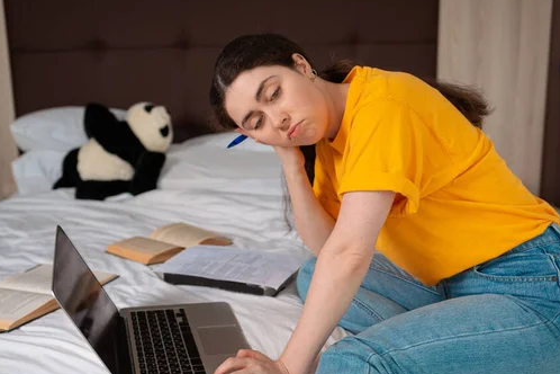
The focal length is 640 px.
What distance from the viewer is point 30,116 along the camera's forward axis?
7.77ft

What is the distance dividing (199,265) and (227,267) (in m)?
0.07

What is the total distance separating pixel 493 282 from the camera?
103cm

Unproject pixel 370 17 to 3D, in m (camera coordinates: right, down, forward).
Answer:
(0.35, -0.65, 2.51)

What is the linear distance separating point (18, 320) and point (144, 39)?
160 cm

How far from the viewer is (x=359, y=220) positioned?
0.91m

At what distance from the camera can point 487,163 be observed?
1045 millimetres

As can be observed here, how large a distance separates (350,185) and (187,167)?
4.43 feet

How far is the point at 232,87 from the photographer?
1.00 meters

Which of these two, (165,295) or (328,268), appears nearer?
(328,268)

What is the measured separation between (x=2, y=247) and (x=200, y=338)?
0.83 meters

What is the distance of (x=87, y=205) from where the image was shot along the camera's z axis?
2054 millimetres

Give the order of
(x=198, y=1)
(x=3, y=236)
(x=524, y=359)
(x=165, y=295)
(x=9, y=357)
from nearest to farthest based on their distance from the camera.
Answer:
(x=524, y=359) < (x=9, y=357) < (x=165, y=295) < (x=3, y=236) < (x=198, y=1)

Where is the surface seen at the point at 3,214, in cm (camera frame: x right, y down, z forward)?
(-85, 9, 197)

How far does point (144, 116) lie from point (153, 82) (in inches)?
14.1

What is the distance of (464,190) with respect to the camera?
1.04 meters

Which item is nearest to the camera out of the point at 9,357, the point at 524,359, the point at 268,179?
the point at 524,359

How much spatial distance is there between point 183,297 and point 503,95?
1.67m

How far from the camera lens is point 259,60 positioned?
99 cm

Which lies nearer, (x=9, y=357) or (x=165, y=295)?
(x=9, y=357)

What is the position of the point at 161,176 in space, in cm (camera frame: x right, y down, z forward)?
(-40, -4, 218)

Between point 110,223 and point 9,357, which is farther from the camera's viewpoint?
point 110,223

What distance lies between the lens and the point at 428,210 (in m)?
1.04
